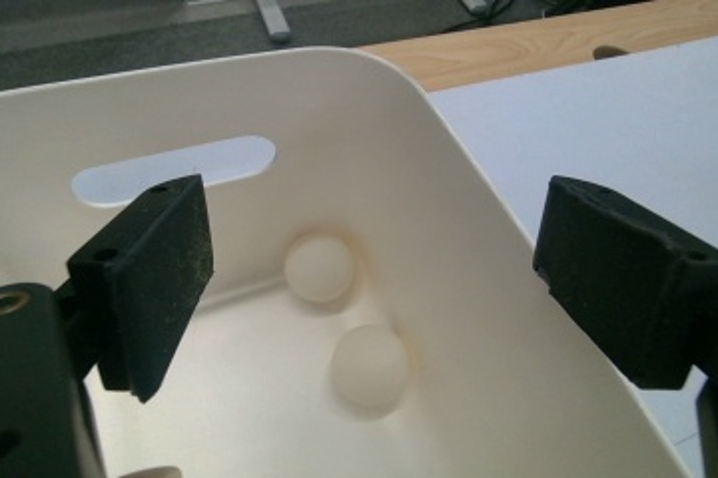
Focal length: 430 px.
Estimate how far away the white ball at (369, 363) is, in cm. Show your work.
Real size: about 4.2 cm
Edge pixels: (369, 325), (369, 405)
Size in the image = 405 - 325 = 80 px
Distance = focal length * real size / size in the image = 430 * 4.2 / 80 = 22.6 cm
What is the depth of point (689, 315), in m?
0.07
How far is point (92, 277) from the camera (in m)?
0.07
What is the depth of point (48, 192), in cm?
16.6
